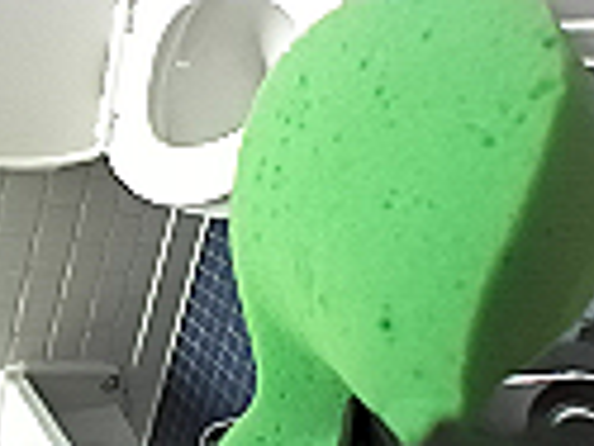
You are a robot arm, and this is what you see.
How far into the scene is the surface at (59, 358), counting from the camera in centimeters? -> approximately 104.8 cm
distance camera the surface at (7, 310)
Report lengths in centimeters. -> approximately 93.7 cm
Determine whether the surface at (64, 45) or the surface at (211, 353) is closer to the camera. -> the surface at (64, 45)
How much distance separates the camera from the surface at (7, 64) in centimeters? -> approximately 58.7 cm
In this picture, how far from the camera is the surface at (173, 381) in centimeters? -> approximately 126.7 cm
